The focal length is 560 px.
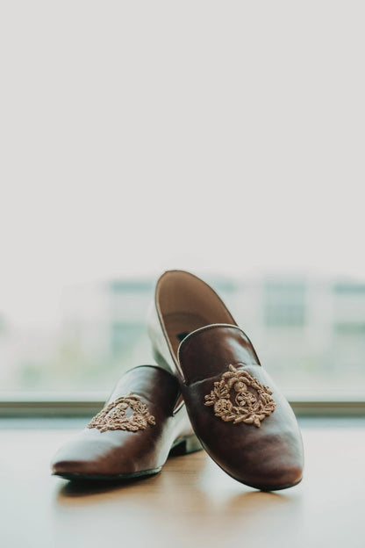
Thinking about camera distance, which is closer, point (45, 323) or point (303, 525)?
point (303, 525)

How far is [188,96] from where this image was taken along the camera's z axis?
1.18m

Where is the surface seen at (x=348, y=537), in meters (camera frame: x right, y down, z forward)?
(0.17, 0.27, 0.56)

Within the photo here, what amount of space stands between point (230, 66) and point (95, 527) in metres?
0.94

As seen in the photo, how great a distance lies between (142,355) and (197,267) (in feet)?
0.74

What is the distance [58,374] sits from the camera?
120cm

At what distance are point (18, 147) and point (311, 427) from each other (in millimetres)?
821

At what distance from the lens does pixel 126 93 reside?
118 cm

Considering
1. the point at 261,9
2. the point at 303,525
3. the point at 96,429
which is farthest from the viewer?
the point at 261,9

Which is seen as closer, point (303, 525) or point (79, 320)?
point (303, 525)

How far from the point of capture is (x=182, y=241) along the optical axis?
1.18 meters

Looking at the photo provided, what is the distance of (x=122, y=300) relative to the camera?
47.3 inches

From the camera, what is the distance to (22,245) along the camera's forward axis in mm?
1192

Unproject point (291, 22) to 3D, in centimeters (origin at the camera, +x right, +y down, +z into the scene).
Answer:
(23, -52, 116)

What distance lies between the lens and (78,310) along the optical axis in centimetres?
121

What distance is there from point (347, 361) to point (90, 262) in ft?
1.95

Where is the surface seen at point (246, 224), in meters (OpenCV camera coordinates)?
(0.14, -0.11, 1.19)

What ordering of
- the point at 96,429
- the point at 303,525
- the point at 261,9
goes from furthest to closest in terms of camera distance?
the point at 261,9
the point at 96,429
the point at 303,525

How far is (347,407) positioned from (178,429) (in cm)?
48

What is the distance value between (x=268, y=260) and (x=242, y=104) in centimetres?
33

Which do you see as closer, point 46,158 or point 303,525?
point 303,525

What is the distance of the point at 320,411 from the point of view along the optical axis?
44.6 inches

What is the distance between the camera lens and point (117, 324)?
4.01ft
